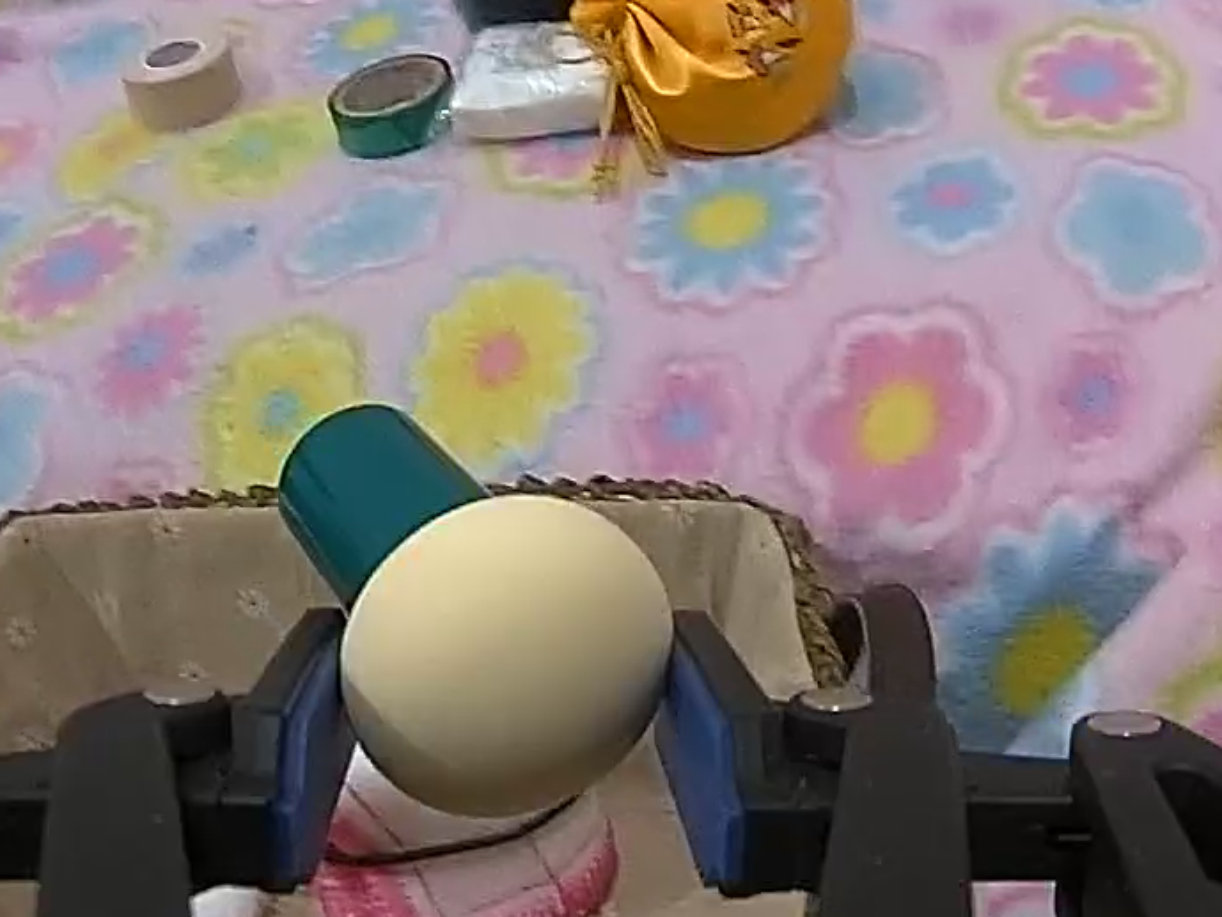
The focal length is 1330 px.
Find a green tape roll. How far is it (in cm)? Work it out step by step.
Location: (391, 109)
Edge pixels: (334, 125), (454, 87)
Size in the image = √((454 - 334)² + (125 - 87)²) = 126 px
Physical size ≈ 4.6 cm
Depth = focal length · physical size / size in the image = 1330 · 4.6 / 126 = 48.6 cm
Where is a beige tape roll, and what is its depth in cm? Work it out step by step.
Location: (181, 73)
Edge pixels: (126, 98), (238, 70)
Size in the image = √((238 - 126)² + (98 - 70)²) = 115 px
Physical size ≈ 4.8 cm
Depth = focal length · physical size / size in the image = 1330 · 4.8 / 115 = 55.5 cm
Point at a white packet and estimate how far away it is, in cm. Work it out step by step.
Location: (524, 91)
Edge pixels: (455, 87), (609, 79)
Size in the image = √((609 - 455)² + (87 - 79)²) = 154 px
Physical size ≈ 5.6 cm
Depth = focal length · physical size / size in the image = 1330 · 5.6 / 154 = 48.4 cm
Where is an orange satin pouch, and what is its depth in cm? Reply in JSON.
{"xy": [728, 29], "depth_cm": 41.1}
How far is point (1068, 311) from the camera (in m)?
0.336
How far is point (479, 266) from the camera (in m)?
0.401
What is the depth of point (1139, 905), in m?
0.065
